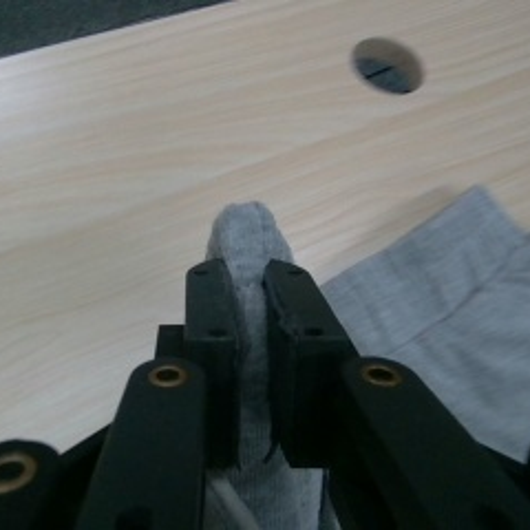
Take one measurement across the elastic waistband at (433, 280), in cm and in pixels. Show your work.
Real size ≈ 4.6 cm
Opposite edges: (405, 237), (453, 311)
Size in the image = √((453 − 405)² + (311 − 237)²) = 88 px
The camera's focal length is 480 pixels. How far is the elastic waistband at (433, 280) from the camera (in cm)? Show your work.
Distance from the camera = focal length × real size ÷ size in the image = 480 × 4.6 ÷ 88 = 25.1 cm
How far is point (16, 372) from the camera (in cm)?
20.7
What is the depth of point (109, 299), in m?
0.226
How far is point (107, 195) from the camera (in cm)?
24.7
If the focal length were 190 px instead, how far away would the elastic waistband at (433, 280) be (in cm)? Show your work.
Distance from the camera = focal length × real size ÷ size in the image = 190 × 4.6 ÷ 88 = 9.9 cm
